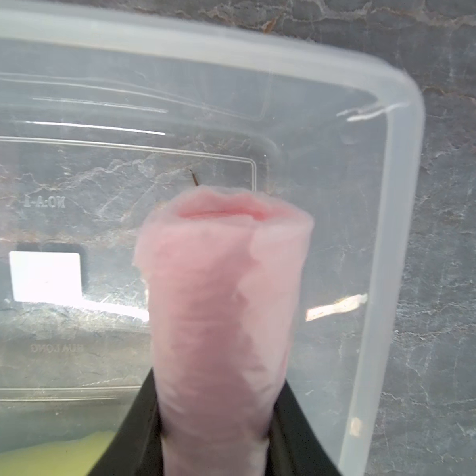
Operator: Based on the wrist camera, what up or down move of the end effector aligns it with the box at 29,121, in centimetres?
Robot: 7.2 up
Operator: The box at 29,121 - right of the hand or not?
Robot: No
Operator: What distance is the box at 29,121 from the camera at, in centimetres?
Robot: 14.8
